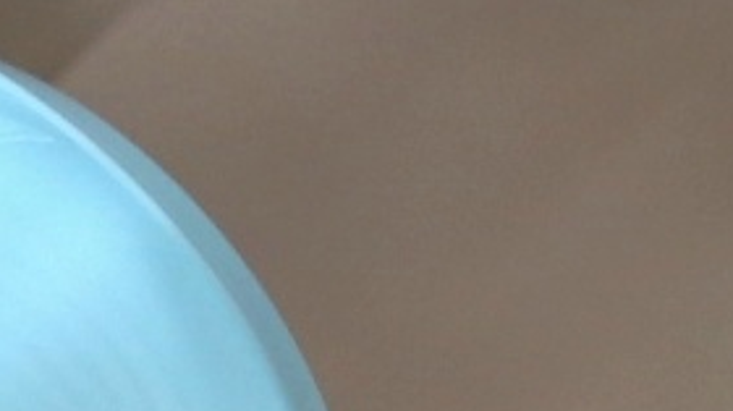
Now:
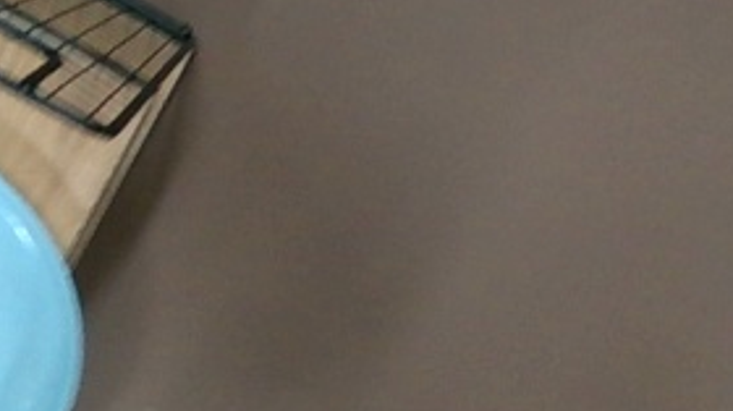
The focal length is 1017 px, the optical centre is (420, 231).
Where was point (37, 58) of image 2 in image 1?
out of view
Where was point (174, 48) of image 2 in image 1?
out of view
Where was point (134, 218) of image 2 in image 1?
out of view
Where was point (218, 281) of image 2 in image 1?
out of view
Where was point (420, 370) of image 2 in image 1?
out of view
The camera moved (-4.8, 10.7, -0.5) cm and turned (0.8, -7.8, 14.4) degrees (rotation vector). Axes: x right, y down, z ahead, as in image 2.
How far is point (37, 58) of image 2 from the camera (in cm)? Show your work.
In image 1: out of view, so can't triangulate
Depth by eye ≈ 38.3 cm
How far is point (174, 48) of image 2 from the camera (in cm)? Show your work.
In image 1: out of view, so can't triangulate
Depth by eye ≈ 52.9 cm
